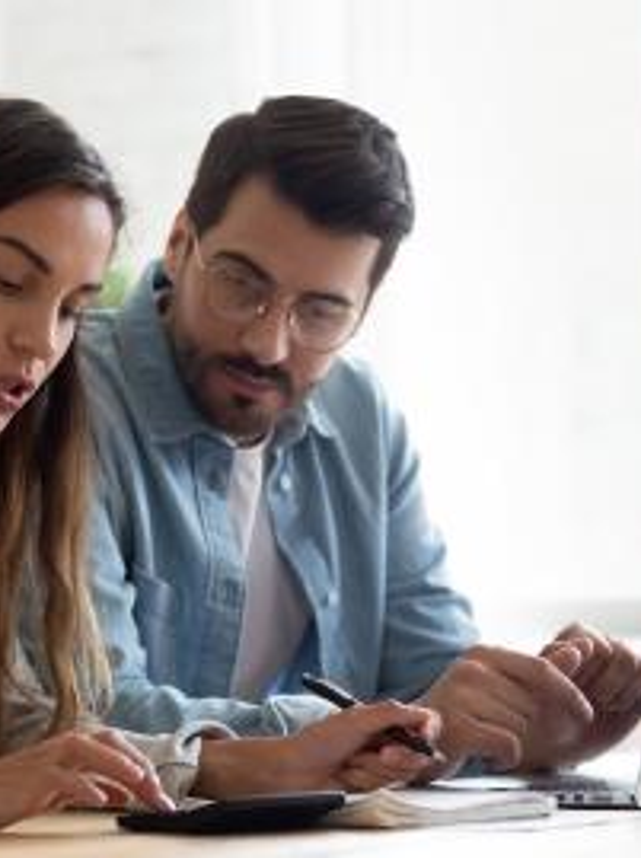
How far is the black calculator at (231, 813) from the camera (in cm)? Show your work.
Endpoints: (117, 824), (344, 807)
Real size ≈ 16.2 cm
Size in pixels = √((344 − 117)² + (824 − 807)²) = 228 px
Focal length ≈ 2430 px
Distance = focal length × real size / size in pixels = 2430 × 16.2 / 228 = 172.7 cm
